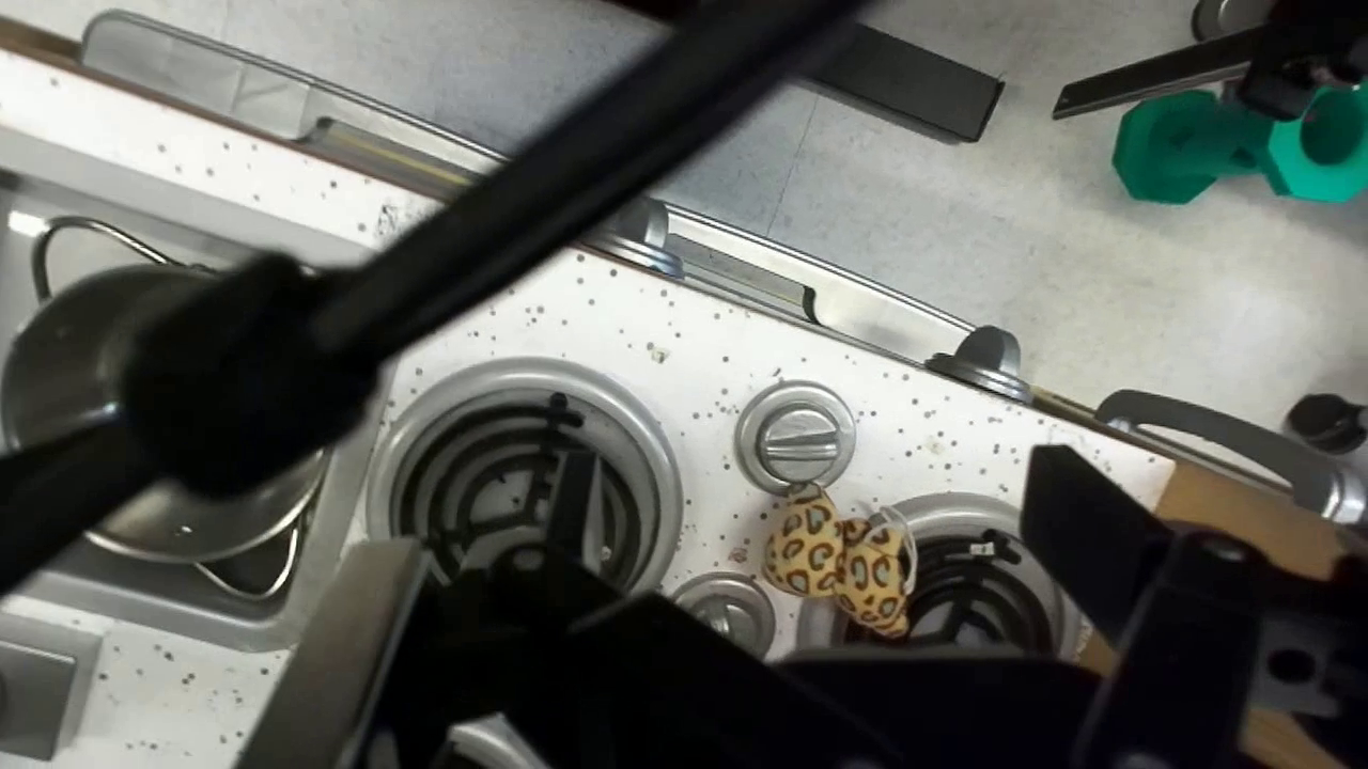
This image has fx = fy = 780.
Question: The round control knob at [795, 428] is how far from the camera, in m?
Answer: I'd estimate 0.348 metres.

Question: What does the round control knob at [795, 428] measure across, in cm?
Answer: Roughly 5.4 centimetres.

